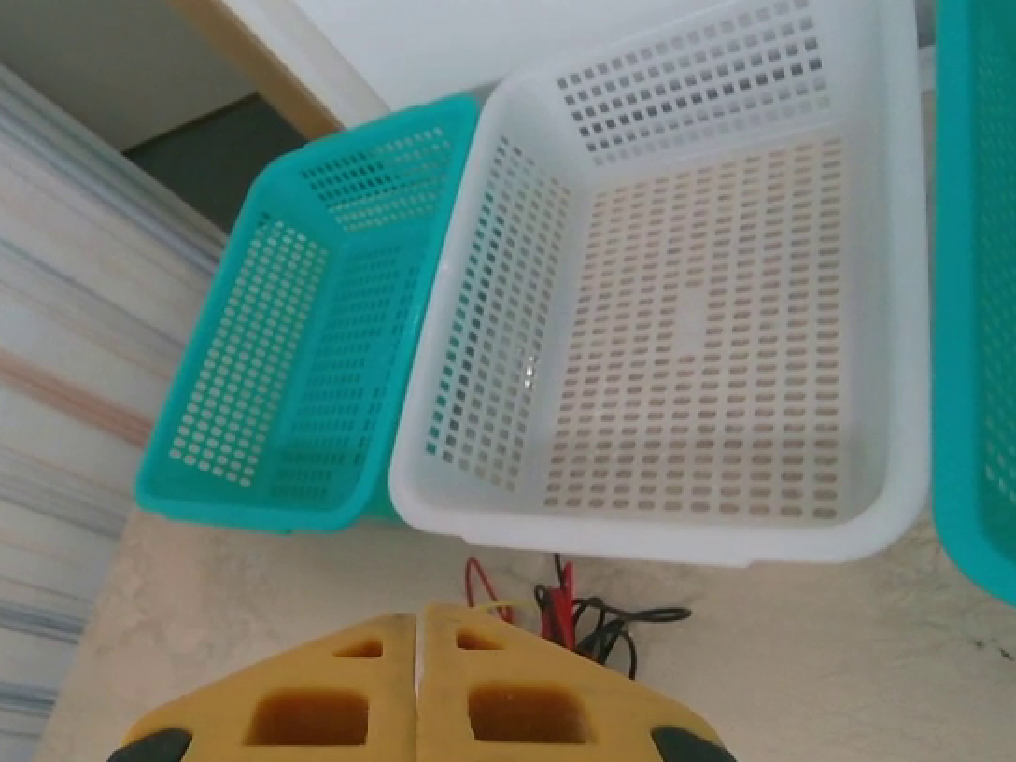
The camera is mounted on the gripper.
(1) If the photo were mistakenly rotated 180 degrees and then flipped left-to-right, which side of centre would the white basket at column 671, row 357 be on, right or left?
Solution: Right.
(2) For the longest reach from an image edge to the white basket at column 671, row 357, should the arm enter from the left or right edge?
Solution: Left.
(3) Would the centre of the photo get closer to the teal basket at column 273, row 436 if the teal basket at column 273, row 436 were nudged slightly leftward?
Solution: No.
